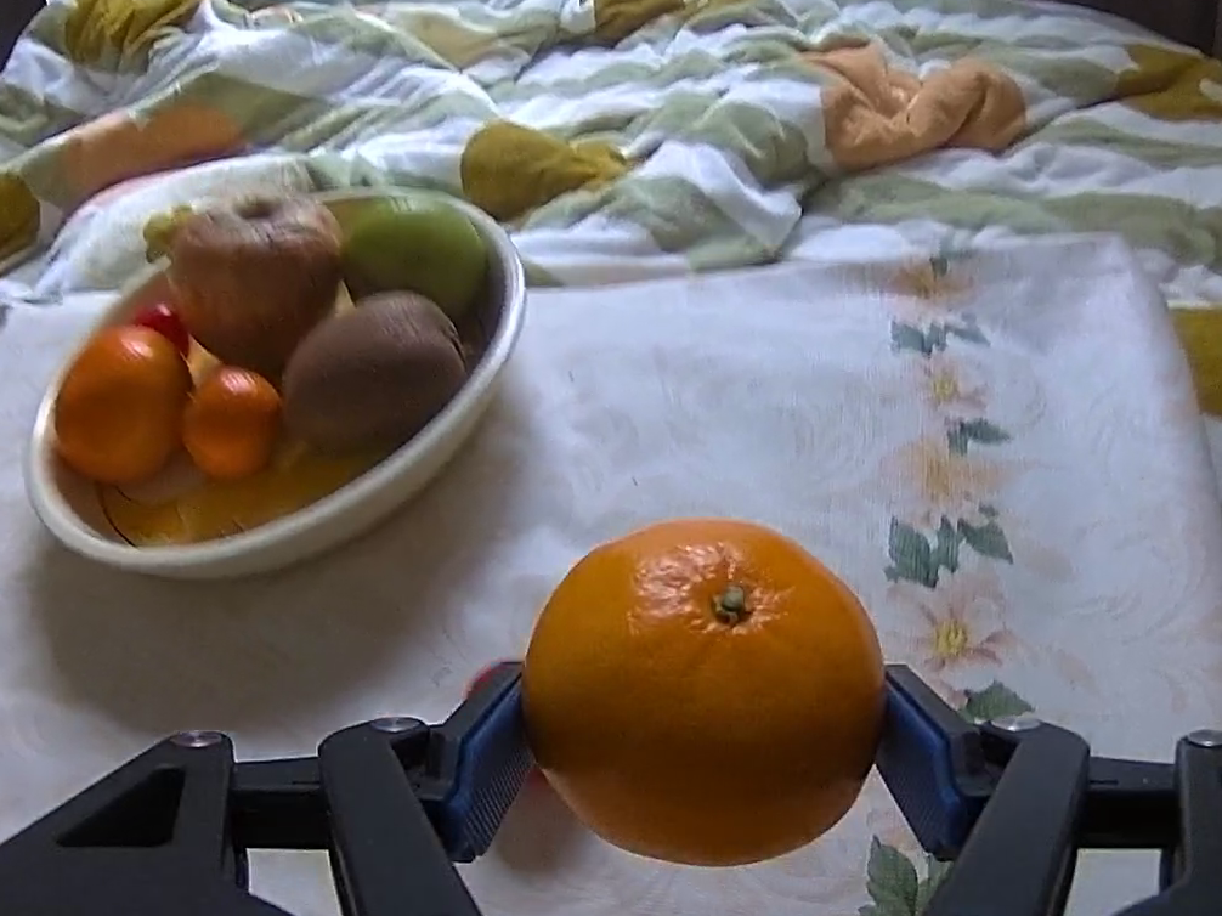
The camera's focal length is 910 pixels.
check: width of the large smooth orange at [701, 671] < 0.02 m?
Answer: no
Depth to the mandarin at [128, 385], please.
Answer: roughly 0.262 m
